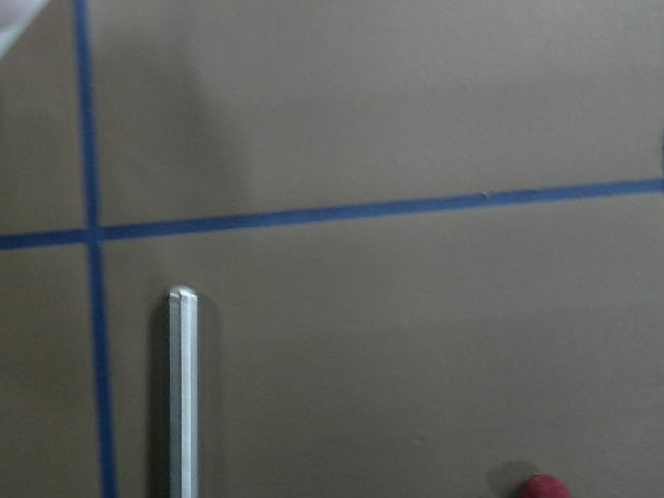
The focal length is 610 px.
Measured from the camera, point (237, 284) is 0.404 m away.
The distance from the camera to point (336, 357) is 0.405 m.
The camera is separated from point (208, 167) by 0.409 m.
The distance from the camera to point (578, 26) is 0.434 m.
The camera is separated from point (1, 361) by 0.390 m.
By my estimate, point (262, 264) is 0.407 m from the camera.
The range from the camera to point (518, 47) is 0.430 m.
